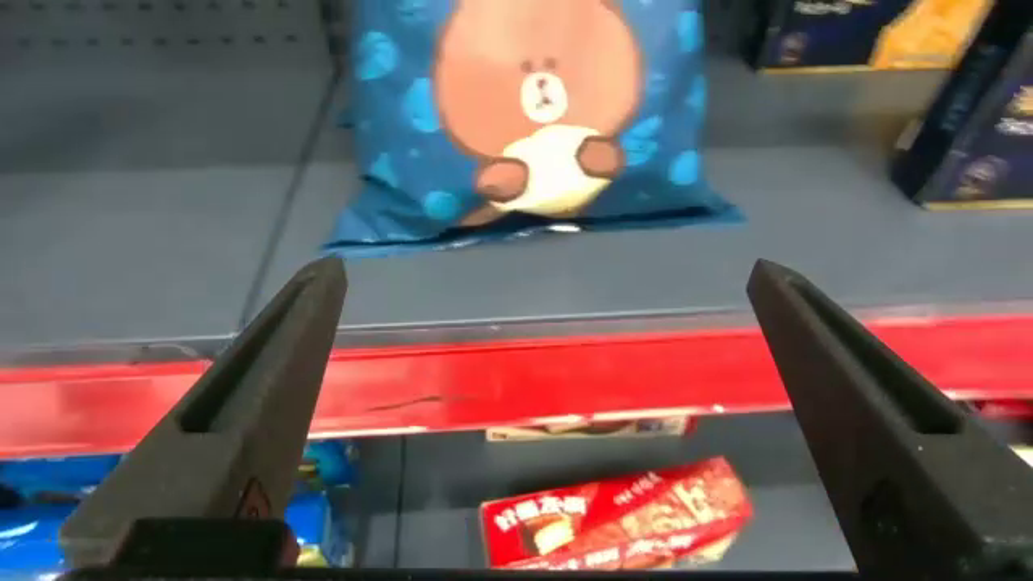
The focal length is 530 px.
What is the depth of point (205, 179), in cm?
31.1
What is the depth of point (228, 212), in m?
0.289
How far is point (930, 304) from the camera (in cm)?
24.5
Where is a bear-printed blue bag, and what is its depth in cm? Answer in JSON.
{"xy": [533, 112], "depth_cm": 23.1}
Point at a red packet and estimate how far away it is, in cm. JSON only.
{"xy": [622, 509], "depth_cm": 50.8}
